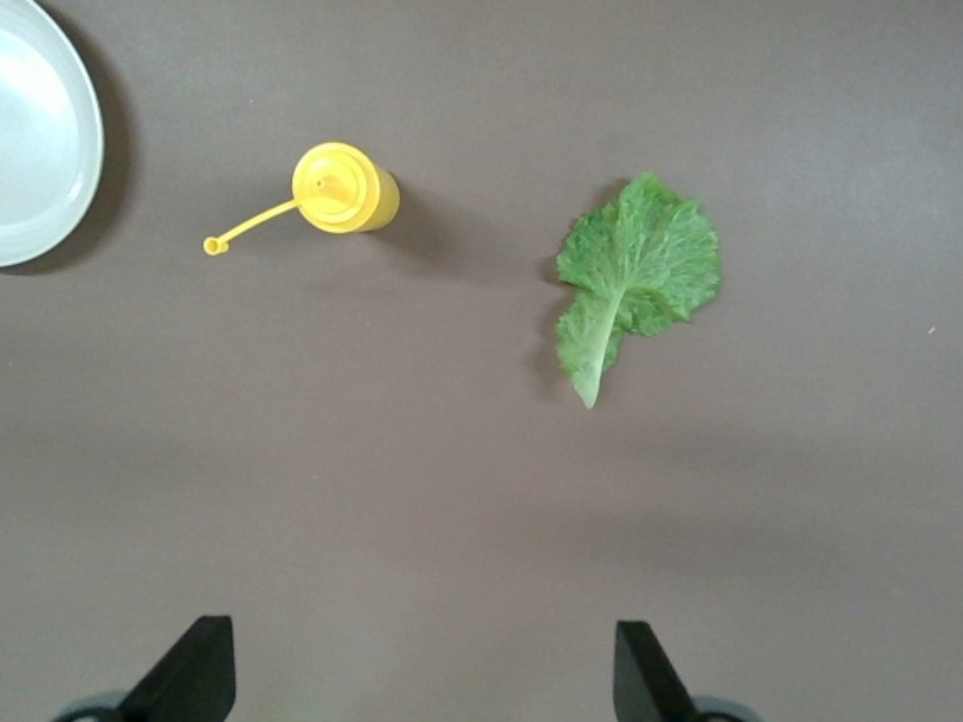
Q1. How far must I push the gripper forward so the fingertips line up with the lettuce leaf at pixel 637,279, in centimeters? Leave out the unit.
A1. 33.5

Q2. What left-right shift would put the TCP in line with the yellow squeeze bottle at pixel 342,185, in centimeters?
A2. left 5.7

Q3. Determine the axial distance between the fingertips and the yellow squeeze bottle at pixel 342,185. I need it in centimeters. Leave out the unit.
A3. 19.9

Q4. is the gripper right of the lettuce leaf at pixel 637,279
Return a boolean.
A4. False

